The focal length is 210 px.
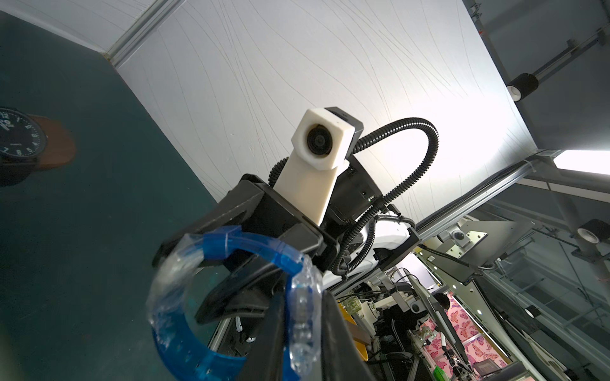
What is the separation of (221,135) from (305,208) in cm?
60.1

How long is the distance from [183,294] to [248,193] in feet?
0.248

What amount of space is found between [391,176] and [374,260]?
0.907 feet

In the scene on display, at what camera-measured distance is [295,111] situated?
65.3 cm

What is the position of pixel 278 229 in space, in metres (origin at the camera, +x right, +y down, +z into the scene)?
(-0.017, 0.032, 0.162)

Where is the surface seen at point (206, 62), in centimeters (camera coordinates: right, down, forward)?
(-28.5, -34.3, 64.1)

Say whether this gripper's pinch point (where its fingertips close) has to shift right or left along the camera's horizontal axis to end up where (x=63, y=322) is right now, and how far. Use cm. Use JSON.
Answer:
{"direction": "left", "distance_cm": 27.1}

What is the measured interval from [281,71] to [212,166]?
35.3cm

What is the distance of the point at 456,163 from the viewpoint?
636mm

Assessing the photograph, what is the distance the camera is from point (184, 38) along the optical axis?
2.067ft

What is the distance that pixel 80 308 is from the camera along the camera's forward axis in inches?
10.34

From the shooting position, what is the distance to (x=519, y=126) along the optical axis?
0.604 meters

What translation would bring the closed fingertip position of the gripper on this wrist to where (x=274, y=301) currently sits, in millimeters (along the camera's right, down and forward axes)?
(-10, -8, -12)

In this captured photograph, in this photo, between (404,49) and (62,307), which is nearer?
(62,307)

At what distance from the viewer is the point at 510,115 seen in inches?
23.67

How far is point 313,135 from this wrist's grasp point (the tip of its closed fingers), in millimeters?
89

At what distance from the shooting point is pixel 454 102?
23.97 inches

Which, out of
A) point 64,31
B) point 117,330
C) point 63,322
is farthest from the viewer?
point 64,31

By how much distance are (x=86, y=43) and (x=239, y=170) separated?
495mm

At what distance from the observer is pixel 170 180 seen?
542 mm

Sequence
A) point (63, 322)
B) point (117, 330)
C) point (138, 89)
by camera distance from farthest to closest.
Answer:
point (138, 89)
point (117, 330)
point (63, 322)

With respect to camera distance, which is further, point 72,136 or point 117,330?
point 72,136

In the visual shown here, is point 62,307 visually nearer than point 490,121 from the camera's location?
Yes

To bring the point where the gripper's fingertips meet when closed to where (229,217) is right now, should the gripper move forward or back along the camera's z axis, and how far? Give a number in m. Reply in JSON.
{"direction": "forward", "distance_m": 0.044}

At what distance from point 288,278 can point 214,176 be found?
68.4 cm

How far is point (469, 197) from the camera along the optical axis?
0.625m

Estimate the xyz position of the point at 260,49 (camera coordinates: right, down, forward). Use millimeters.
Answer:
(-117, -369, 623)
